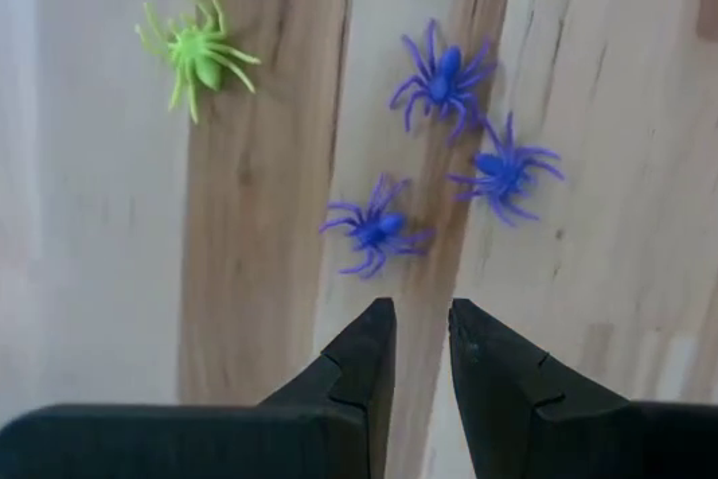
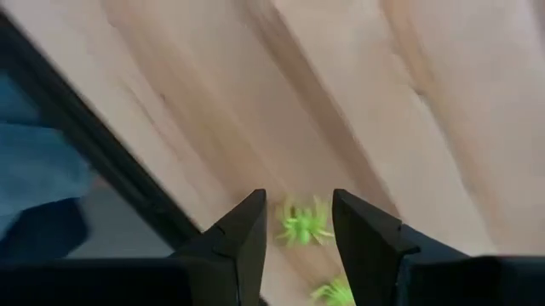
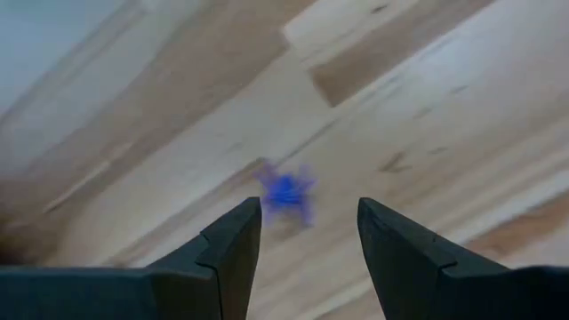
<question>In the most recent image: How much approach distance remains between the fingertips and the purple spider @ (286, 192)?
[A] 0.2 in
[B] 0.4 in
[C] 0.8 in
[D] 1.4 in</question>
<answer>[D]</answer>
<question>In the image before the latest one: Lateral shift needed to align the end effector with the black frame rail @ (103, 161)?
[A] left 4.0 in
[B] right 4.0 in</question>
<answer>[A]</answer>
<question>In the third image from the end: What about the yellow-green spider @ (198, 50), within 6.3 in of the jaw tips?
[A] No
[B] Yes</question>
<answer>[B]</answer>
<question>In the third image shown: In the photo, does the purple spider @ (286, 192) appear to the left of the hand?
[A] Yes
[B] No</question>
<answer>[A]</answer>
